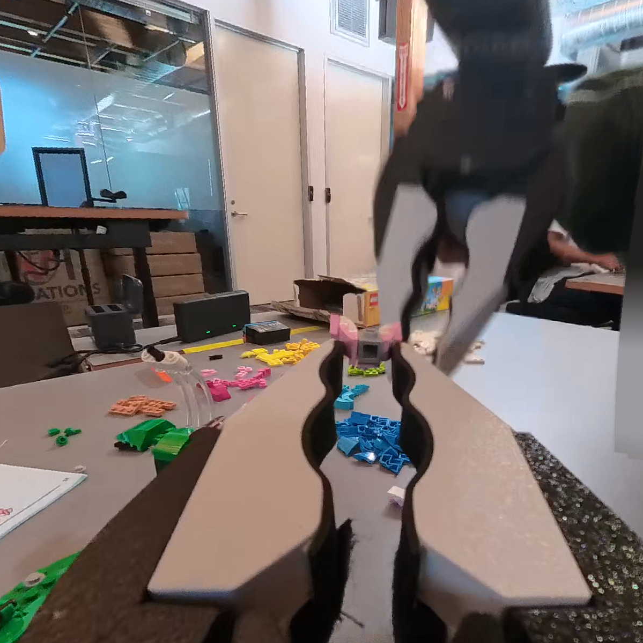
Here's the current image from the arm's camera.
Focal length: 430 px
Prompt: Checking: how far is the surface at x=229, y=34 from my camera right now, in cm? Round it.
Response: 425 cm

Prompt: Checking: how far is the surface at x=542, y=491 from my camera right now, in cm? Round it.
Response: 7 cm

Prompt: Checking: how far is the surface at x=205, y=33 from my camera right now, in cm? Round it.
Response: 410 cm

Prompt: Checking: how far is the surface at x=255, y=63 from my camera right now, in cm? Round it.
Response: 442 cm

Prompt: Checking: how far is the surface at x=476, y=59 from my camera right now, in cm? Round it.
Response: 22 cm

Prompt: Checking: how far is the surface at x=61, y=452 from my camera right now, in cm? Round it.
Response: 33 cm

